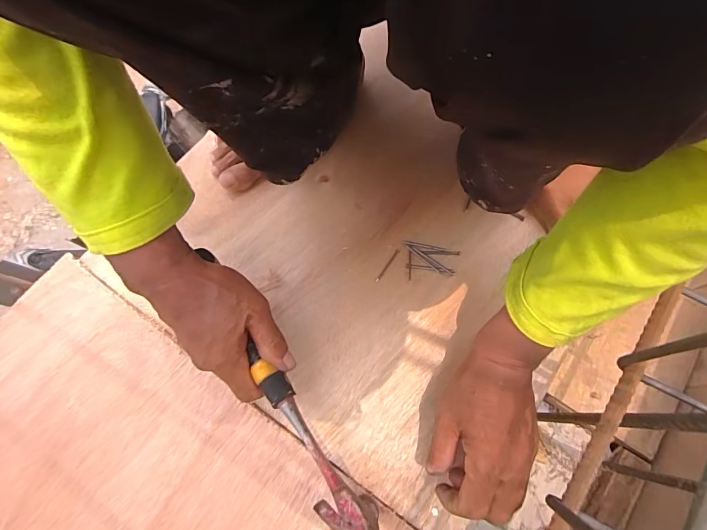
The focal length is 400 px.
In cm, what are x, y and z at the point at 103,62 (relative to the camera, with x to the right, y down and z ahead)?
(-14.9, -12.2, 25.4)

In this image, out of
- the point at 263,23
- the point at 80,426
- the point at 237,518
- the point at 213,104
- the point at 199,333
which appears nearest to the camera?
the point at 263,23

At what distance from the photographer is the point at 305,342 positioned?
1.341ft

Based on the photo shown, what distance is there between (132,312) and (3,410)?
143 mm

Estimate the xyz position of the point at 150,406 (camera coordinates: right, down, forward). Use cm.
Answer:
(-19.1, 13.5, 39.6)

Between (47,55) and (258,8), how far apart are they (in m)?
0.132

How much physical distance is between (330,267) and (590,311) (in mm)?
260

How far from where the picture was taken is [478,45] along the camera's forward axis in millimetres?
213

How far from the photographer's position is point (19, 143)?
24.8cm

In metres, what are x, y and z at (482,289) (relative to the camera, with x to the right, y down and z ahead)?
(0.137, 0.026, 0.407)

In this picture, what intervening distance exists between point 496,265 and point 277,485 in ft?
0.991

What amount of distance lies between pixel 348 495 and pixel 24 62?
31.4 centimetres

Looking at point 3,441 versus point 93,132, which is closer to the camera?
point 93,132

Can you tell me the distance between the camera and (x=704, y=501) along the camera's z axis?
0.485 ft

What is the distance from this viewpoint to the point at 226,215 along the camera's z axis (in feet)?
1.542

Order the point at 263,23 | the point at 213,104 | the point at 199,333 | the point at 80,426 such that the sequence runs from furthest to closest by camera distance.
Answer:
the point at 80,426
the point at 199,333
the point at 213,104
the point at 263,23

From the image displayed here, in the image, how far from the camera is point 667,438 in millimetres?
488

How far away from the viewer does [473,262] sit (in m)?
0.419

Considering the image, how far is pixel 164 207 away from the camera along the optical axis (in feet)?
0.973

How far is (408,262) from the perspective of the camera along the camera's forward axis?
0.422 m

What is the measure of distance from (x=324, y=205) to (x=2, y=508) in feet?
1.327

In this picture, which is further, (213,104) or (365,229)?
(365,229)
